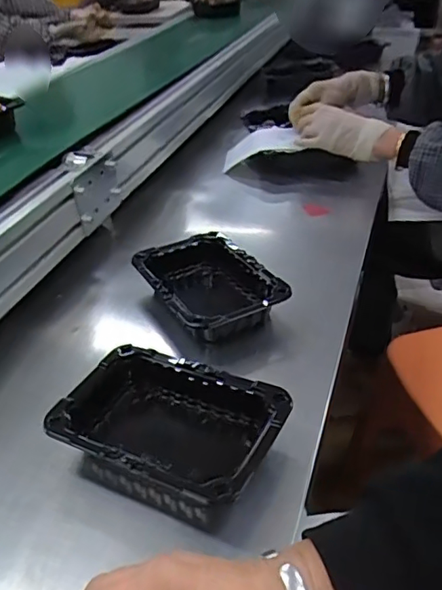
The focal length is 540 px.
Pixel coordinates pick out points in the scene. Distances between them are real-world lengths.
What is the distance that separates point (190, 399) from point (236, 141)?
68.8 centimetres

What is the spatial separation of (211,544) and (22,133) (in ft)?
7.00

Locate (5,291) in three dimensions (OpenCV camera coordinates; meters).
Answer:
(-0.241, -0.004, 0.607)

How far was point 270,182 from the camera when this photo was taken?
0.93 meters

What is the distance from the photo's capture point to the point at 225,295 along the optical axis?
2.209 ft

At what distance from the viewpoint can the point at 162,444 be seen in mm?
493

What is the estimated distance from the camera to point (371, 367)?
3.592 ft

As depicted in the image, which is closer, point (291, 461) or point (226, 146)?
point (291, 461)

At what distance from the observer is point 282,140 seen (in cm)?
97.5

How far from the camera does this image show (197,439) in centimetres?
48.8

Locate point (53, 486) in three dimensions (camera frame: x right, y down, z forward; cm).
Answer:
(-14.4, 16.4, 45.2)

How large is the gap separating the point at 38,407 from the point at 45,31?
1672mm

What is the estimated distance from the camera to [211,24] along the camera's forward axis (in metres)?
1.65

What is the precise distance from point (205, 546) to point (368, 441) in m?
0.81

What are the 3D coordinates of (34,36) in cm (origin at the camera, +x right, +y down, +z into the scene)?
(-62.5, -86.1, 188.4)

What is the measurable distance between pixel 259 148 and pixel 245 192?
0.12 meters

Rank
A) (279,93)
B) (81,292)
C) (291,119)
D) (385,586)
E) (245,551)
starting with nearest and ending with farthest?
(385,586), (245,551), (81,292), (291,119), (279,93)

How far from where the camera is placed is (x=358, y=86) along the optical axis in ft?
3.35

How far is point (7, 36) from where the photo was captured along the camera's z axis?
74.94 inches

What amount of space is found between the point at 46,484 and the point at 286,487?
20.6 centimetres

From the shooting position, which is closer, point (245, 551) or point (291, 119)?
point (245, 551)

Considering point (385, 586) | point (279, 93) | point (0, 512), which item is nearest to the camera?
point (385, 586)

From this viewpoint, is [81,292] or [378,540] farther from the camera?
[81,292]
